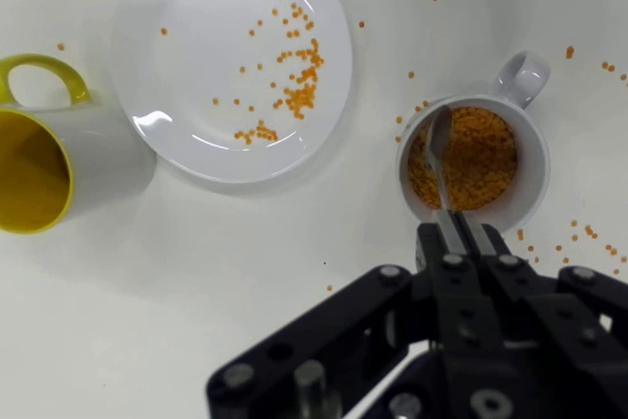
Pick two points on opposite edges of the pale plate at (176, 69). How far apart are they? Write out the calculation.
Real size ≈ 18.7 cm
Edge pixels: (111, 69), (351, 69)
Size in pixels = 351 - 111 = 240 px
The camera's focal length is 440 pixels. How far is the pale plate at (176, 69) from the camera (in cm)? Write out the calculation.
Depth = focal length × real size / size in pixels = 440 × 18.7 / 240 = 34.3 cm
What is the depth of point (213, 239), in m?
0.380
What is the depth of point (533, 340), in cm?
9.9
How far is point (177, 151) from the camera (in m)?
0.354
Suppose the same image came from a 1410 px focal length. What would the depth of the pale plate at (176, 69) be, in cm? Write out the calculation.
Depth = focal length × real size / size in pixels = 1410 × 18.7 / 240 = 109.9 cm
